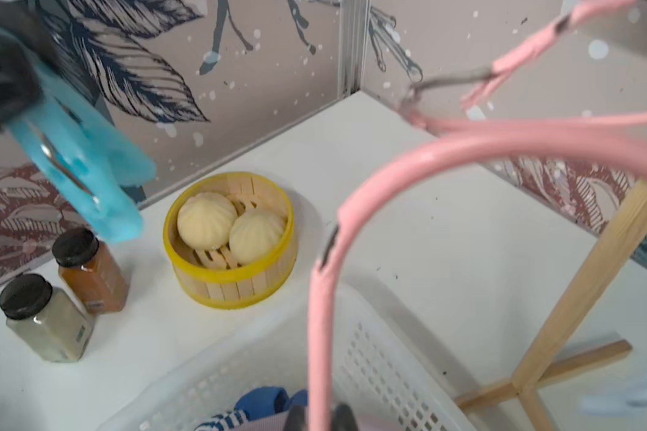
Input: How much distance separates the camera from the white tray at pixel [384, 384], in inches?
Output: 14.6 in.
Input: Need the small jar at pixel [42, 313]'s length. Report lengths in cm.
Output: 10.8 cm.
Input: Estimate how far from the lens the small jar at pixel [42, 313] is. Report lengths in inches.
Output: 16.1 in.
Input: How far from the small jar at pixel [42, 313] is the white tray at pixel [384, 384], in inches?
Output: 13.4 in.
